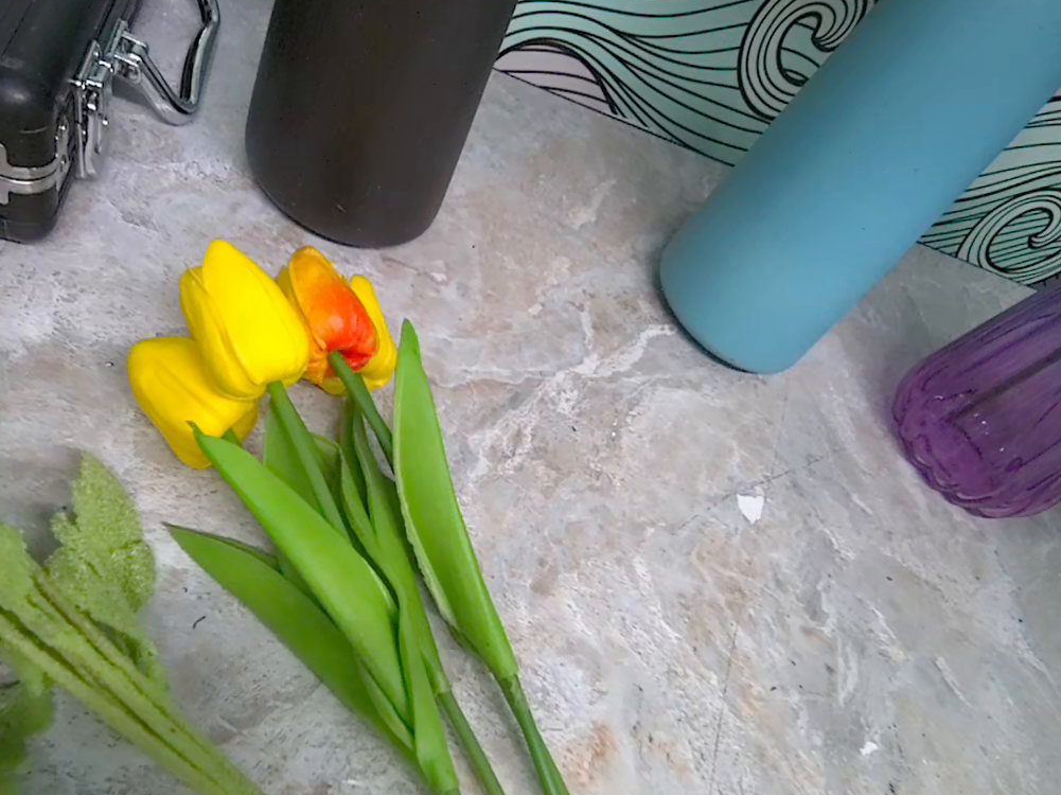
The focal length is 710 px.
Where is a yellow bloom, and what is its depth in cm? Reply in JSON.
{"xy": [248, 330], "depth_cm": 22.1}
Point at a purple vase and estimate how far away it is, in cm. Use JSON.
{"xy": [1060, 383], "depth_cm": 37.9}
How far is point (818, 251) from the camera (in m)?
0.356
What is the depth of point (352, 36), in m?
0.276
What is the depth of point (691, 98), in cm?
56.8
